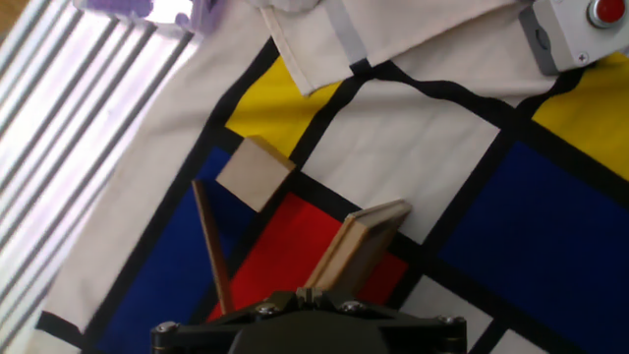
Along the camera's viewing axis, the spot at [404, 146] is 20 inches out.
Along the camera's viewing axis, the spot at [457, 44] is 19 inches out.
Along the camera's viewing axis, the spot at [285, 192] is 21 inches out.
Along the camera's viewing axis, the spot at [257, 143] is 18 inches out.
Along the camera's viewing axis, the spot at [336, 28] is 19 inches out.
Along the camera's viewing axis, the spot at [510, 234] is 20 inches out.
